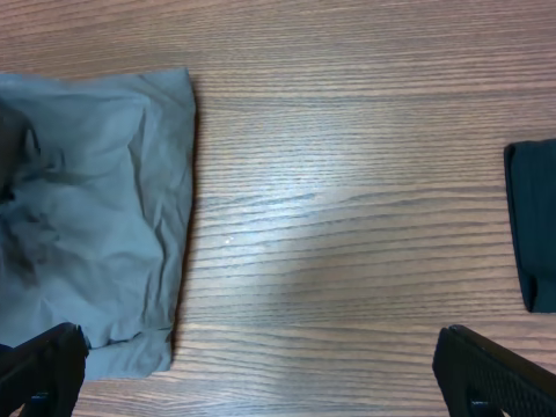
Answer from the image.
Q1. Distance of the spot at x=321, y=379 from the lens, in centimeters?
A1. Roughly 34.3 centimeters.

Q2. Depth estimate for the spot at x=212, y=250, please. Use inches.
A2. Roughly 13.9 inches.

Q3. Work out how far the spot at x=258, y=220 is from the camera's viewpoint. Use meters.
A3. Roughly 0.351 meters.

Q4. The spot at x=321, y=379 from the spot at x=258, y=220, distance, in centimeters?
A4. Roughly 15.5 centimeters.

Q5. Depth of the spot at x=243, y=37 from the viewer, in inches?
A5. Roughly 14.1 inches.

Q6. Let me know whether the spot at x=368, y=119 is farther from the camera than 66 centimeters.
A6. No.

